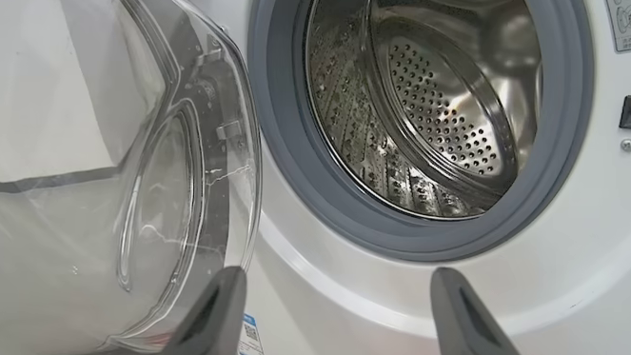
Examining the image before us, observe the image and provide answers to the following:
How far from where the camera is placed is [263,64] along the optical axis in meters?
0.54

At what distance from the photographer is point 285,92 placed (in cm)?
57.8

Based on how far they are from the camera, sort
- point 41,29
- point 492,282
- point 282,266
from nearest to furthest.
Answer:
point 41,29 < point 492,282 < point 282,266

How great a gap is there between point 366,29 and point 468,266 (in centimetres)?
54.9

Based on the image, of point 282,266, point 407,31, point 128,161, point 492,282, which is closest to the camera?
point 128,161

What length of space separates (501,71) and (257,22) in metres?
0.43

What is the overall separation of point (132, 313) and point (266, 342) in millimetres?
440

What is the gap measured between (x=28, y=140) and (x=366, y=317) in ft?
1.32

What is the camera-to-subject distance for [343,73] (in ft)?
2.76

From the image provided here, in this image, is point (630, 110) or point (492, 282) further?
point (492, 282)

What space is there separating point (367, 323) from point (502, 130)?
0.43 meters

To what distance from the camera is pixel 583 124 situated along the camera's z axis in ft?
1.16

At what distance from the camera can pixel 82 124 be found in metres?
0.29

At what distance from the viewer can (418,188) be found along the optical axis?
82.4 centimetres

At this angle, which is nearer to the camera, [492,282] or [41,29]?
[41,29]

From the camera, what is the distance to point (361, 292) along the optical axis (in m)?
0.56

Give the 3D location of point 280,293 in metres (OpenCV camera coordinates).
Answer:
(-0.052, 0.165, 0.642)

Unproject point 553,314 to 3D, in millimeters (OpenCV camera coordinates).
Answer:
(210, 121, 393)

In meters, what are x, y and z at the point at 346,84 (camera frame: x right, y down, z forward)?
(0.053, -0.159, 0.844)

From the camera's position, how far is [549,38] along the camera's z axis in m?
0.35

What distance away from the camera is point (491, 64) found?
76.5 cm

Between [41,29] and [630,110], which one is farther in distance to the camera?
[630,110]

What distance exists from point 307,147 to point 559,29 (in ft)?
1.07
